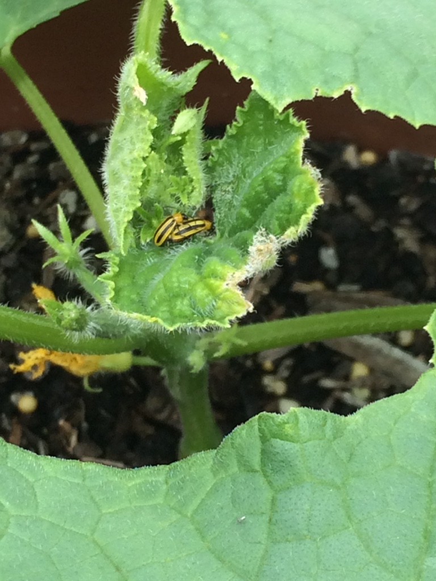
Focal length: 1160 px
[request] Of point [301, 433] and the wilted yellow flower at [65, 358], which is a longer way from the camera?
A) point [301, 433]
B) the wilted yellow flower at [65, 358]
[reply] B
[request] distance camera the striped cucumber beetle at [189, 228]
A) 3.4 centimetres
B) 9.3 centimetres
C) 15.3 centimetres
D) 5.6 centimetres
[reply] C
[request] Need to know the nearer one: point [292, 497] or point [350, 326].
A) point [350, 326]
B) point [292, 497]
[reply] B
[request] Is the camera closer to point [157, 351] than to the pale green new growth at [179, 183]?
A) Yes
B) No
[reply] B
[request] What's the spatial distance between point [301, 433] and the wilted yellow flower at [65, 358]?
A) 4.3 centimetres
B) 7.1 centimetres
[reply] B
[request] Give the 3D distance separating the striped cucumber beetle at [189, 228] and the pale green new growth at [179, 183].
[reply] 0.6 centimetres
